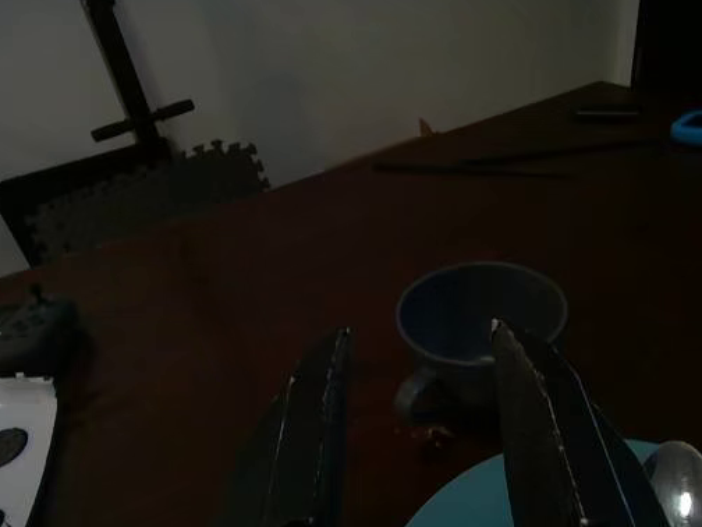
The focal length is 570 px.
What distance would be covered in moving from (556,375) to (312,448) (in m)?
0.04

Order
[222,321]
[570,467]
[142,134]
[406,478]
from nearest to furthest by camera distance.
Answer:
[570,467], [406,478], [222,321], [142,134]

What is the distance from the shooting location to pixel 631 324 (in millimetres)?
374

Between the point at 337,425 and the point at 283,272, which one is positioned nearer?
the point at 337,425

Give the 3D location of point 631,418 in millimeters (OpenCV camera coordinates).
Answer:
(154, 85, 309)

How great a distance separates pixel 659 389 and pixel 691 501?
0.09m

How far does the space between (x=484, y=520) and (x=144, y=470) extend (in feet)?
0.65

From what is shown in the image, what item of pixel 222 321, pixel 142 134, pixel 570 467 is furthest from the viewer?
pixel 142 134

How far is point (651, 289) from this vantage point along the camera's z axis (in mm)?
401

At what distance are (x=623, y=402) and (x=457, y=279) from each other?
11.7cm

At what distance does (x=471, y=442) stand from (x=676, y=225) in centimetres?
28.5

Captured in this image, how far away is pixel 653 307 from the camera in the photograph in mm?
384

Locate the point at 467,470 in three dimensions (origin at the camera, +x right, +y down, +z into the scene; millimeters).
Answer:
(57, 100, 277)

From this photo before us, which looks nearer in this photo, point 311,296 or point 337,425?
point 337,425

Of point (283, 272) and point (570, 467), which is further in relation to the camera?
point (283, 272)

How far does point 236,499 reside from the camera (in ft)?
0.23

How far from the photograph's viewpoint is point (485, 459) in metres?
0.30

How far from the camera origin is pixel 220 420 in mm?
366

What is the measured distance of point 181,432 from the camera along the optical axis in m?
0.36

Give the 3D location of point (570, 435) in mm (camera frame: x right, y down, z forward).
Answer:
(29, 23, 75)

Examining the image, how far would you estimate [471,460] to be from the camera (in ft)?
1.00

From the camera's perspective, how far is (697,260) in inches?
16.56

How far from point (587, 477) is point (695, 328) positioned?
0.35 meters
